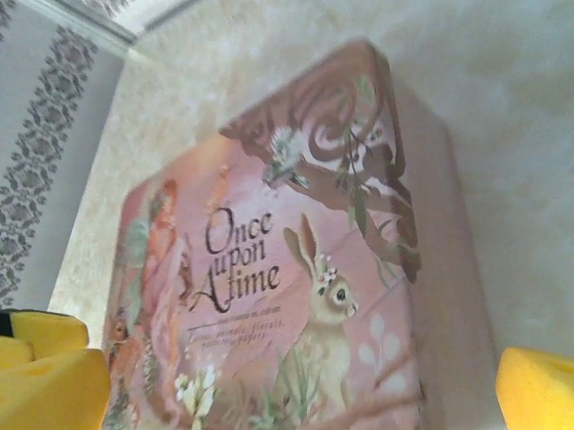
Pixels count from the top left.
> does the camera sit more than 45 cm from pixel (179,414)
(yes/no)
No.
> From where the camera sits, does pixel (244,415) lie nearer than pixel (173,113)? (yes/no)
Yes.
> From the camera, how far is pixel (536,335)? (Unit: centimetres)
17.8
> I'd like to know which is nearer the camera: pixel (60,238) or pixel (569,87).
pixel (569,87)
